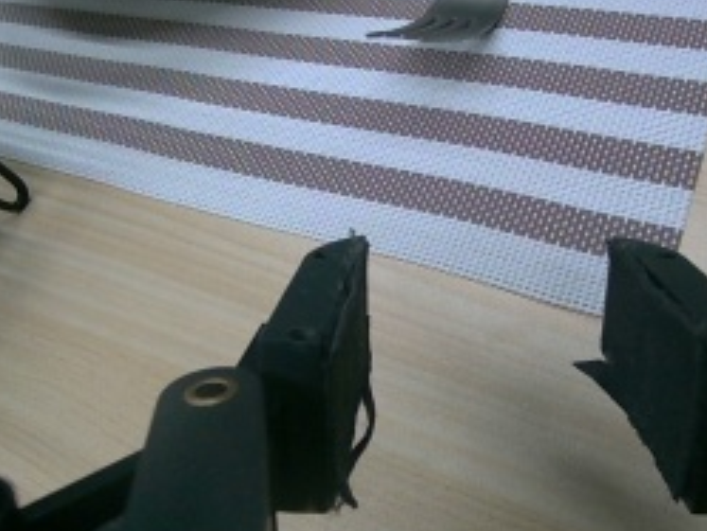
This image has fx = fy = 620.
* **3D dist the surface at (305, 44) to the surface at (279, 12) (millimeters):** 23
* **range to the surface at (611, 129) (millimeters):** 151
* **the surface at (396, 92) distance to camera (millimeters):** 183
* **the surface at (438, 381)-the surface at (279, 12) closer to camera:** surface at (438, 381)
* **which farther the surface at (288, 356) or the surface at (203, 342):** surface at (203, 342)
